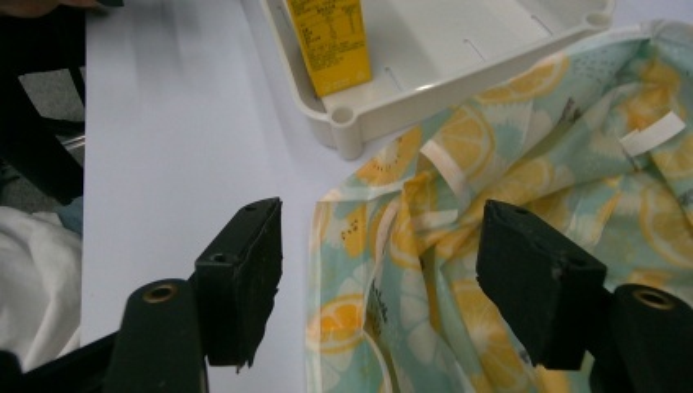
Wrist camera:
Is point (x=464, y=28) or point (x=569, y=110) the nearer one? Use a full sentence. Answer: In the comparison between point (x=464, y=28) and point (x=569, y=110), the closer to the camera is point (x=569, y=110).
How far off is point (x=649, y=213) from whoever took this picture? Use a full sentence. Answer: Point (x=649, y=213) lies at roughly 6.5 inches from the camera.
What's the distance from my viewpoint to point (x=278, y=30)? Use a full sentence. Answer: Point (x=278, y=30) sits 9.8 inches from the camera.
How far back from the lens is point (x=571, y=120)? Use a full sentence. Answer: Looking through the camera, point (x=571, y=120) is about 6.3 inches away.
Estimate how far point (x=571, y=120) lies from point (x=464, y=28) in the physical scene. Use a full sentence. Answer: The distance from point (x=464, y=28) to point (x=571, y=120) is 5.7 inches.
